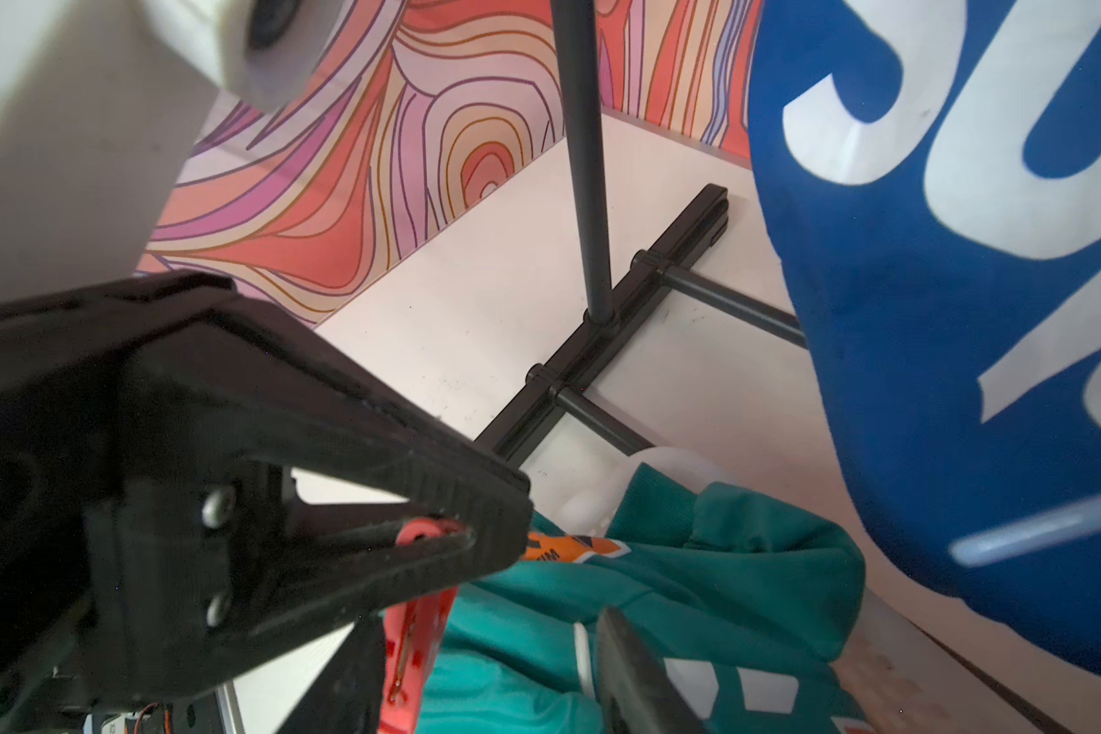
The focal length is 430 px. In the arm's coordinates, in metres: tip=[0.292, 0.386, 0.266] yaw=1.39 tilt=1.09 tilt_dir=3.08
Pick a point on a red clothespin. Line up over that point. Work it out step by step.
Red clothespin: at (424, 630)
Where the gripper would land: (553, 673)
Offset right in the picture ≈ -0.022 m
Offset up in the picture ≈ 0.002 m
Picture right, in the arm's axes = (cos(yaw), sin(yaw)) = (cos(1.39), sin(1.39)) = (0.180, 0.984)
Picture up, in the arm's axes = (-sin(yaw), cos(yaw)) = (-0.984, 0.180)
Move = offset right × picture right + offset up × picture up = -0.022 × (0.180, 0.984) + 0.002 × (-0.984, 0.180) = (-0.006, -0.021) m
New position = tip + move = (0.292, 0.386) + (-0.006, -0.021) = (0.286, 0.365) m
Distance to move = √((-0.006)² + (-0.021)²) = 0.022 m
Lined up before moving (within 0.02 m)? 0.022 ≥ 0.02, so no
